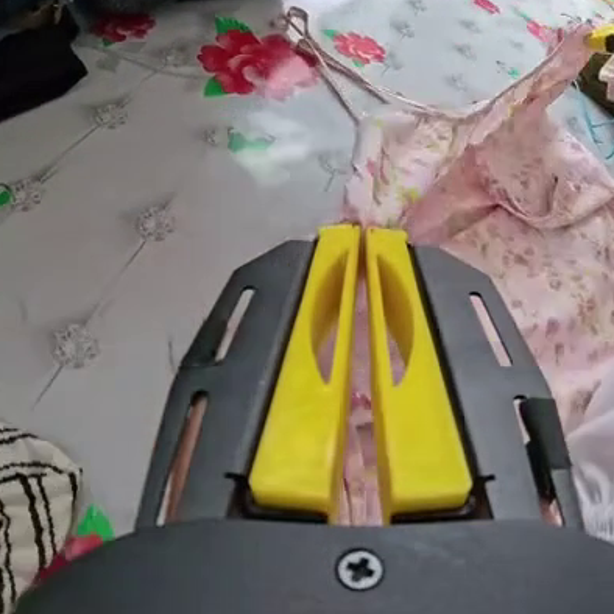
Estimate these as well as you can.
Which one is closer up, pixel column 412, row 3 or pixel column 303, row 155? Tell me briefly. -> Pixel column 303, row 155 is in front.
Find the depth of pixel column 592, row 245. (Unit: centimetres) Tell me briefly. -> Somewhere near 46.2 cm.
Quick check: how far is pixel column 303, row 155 from pixel column 49, row 384? (Unit: centimetres) Tell me briefly. -> approx 31.7 cm
